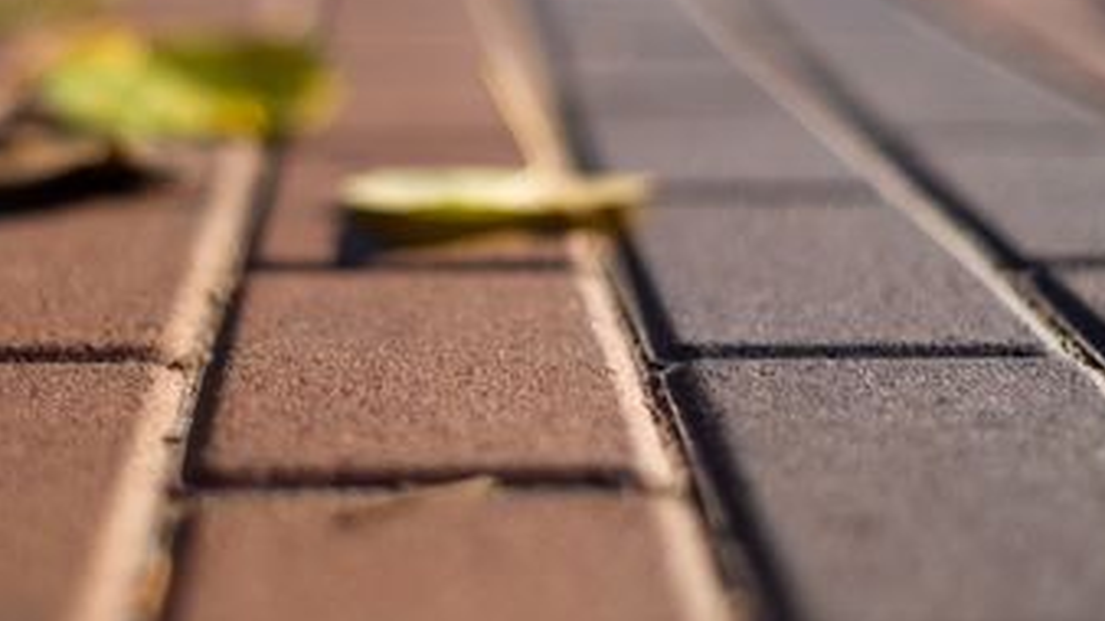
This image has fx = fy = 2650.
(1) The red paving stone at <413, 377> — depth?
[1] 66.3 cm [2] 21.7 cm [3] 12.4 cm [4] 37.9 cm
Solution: 1
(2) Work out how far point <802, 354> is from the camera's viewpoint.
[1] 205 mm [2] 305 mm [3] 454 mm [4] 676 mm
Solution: 4
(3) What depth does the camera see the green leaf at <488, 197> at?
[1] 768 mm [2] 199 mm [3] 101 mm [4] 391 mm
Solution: 1
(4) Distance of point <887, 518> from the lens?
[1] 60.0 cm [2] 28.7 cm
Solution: 1
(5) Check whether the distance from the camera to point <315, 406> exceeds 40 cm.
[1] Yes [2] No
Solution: 1
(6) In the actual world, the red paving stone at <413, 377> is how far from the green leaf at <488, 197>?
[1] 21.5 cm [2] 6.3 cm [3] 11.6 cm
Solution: 3
